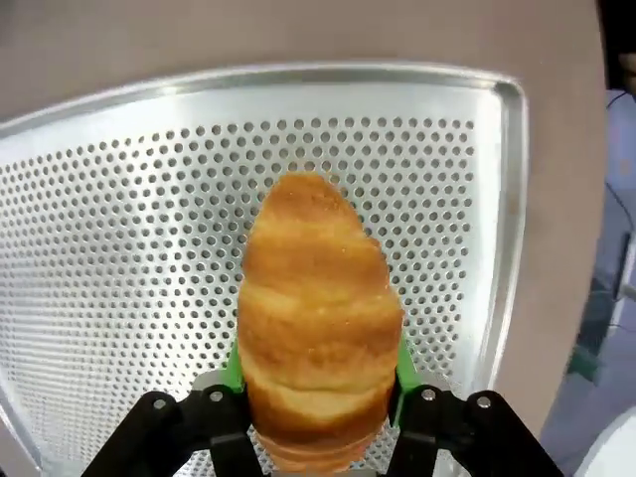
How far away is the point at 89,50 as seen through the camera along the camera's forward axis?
149 millimetres

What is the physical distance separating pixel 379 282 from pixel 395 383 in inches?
1.41

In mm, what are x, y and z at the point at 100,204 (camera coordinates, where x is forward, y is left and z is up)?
(173, 120, 23)

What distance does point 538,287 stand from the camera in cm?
20.7

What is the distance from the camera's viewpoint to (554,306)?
21.3 centimetres

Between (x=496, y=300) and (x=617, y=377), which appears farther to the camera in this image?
(x=617, y=377)

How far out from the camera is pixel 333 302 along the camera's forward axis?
9.6cm

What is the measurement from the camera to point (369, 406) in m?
0.10

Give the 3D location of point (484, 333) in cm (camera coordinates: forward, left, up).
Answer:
(21.0, -10.6, -5.6)

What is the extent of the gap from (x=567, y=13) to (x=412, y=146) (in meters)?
0.15

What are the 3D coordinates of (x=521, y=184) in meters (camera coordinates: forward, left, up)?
(0.177, -0.113, 0.034)

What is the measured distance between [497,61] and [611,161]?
56.01 inches

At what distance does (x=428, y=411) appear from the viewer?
0.09m

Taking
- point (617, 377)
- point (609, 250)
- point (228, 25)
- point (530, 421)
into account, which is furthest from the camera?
point (617, 377)

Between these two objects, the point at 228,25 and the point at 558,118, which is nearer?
the point at 228,25

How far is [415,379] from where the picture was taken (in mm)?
108

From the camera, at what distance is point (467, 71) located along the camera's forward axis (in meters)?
0.15

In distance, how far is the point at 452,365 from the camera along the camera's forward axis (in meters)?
0.22

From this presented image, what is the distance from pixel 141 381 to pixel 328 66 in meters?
0.22

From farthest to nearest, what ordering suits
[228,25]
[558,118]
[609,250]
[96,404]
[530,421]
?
[609,250] > [530,421] > [96,404] > [558,118] > [228,25]

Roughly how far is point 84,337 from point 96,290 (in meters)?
0.04

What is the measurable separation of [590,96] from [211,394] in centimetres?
26.2

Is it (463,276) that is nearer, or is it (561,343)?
(463,276)
